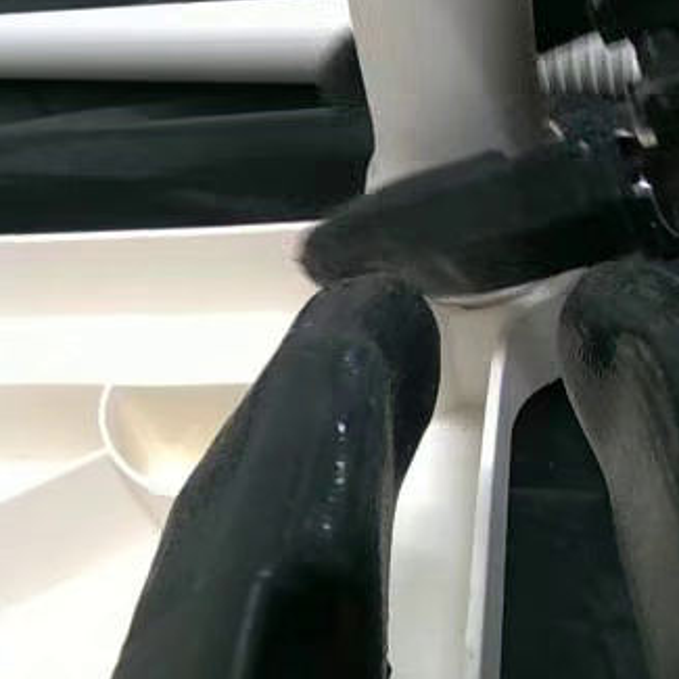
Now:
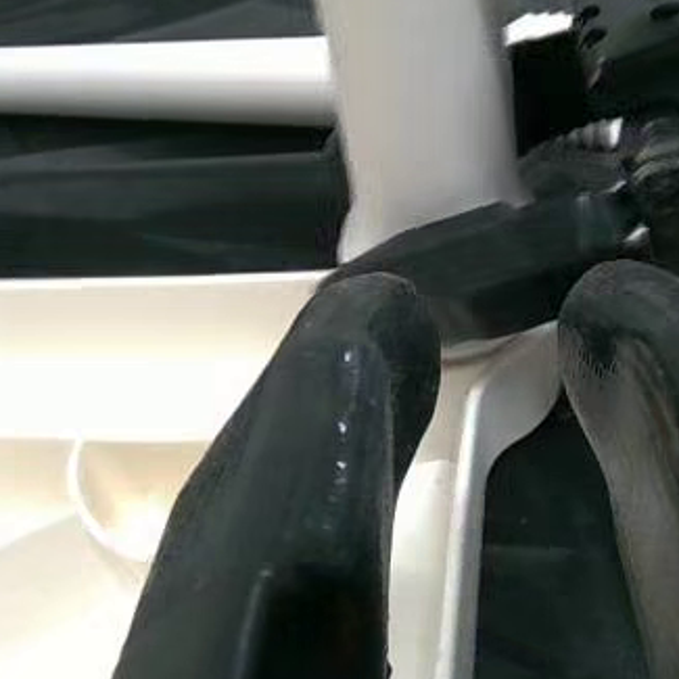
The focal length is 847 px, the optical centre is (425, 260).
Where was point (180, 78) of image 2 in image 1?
[198, 37]
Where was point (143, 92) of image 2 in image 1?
[161, 53]
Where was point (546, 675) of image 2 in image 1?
[575, 608]
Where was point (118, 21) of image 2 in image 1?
out of view
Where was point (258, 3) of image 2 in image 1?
out of view
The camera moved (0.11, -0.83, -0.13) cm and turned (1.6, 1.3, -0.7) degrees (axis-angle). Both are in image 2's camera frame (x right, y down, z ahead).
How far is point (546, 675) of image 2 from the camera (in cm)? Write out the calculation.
Same point in image 1: (575, 608)
Lens distortion: small
Corrected for the turn = (575, 608) rotated by (-1.6, -1.3, 0.7) degrees = (552, 636)
Shift in y = 636 - 675 = -39 px
Pixels from centre = 636 - 260 = 376 px
Depth = (focal length * move down - pixels from centre * move ahead) / shift = (847 * (-0.83) - 376 * (-0.13)) / (-39) = (-703.01 - (-48.88)) / (-39) = -654.13 / (-39) = 16.8 cm
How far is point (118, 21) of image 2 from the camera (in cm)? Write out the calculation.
Same point in image 1: out of view, so can't triangulate
Depth: about 46.7 cm
